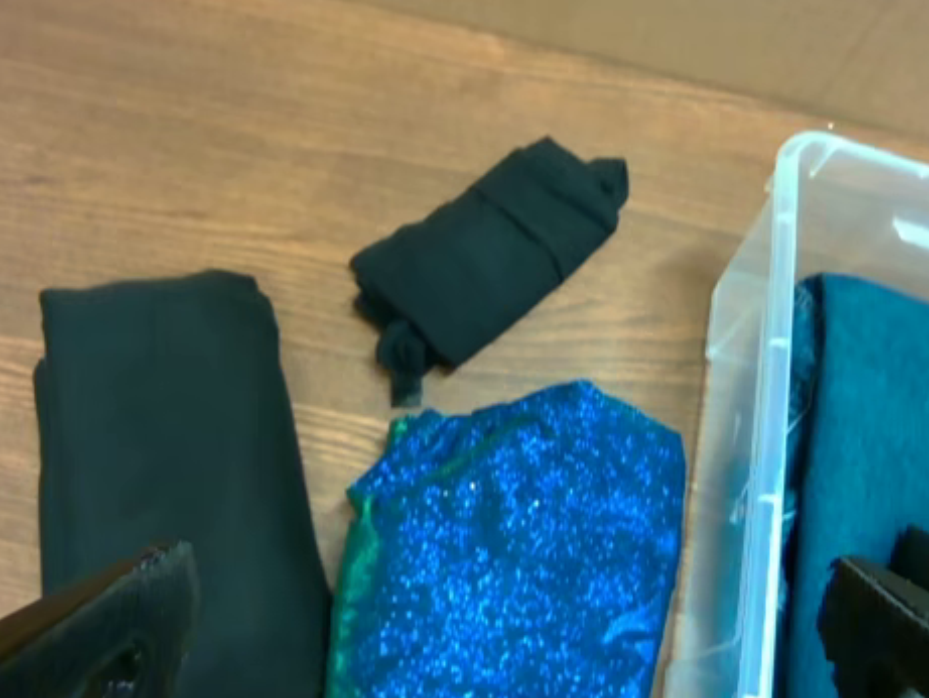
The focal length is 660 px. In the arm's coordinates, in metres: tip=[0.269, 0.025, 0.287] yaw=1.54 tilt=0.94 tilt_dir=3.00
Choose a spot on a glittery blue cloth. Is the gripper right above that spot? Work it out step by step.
Glittery blue cloth: pixel (514, 537)
Spot straight below the gripper: (423, 647)
Gap right in the picture ~ 0.041 m
Gap up in the picture ~ 0.050 m
Picture right, in the arm's axes = (cos(yaw), sin(yaw)) = (cos(1.54), sin(1.54)) = (0.031, 1.000)
Picture up, in the arm's axes = (-sin(yaw), cos(yaw)) = (-1.000, 0.031)
Move = gap right * picture right + gap up * picture up = 0.041 * (0.031, 1.000) + 0.050 * (-1.000, 0.031) = (-0.049, 0.043) m
Goal = tip + move = (0.269, 0.025) + (-0.049, 0.043) = (0.220, 0.068) m
Length of the move = sqrt((-0.049)**2 + 0.043**2) = 0.065 m
Lined up (within 0.02 m)? 0.065 >= 0.02, so no
